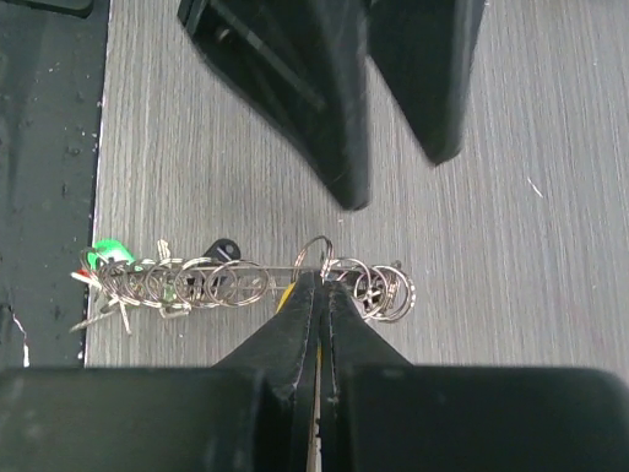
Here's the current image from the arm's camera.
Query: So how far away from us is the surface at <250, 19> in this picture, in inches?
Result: 5.6
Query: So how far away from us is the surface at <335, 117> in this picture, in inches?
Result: 5.6
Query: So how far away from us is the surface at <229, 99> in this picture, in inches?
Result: 14.1
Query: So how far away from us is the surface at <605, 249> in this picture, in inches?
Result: 18.0
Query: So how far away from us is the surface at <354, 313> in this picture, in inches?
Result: 4.3
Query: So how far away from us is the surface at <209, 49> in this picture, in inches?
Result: 6.2
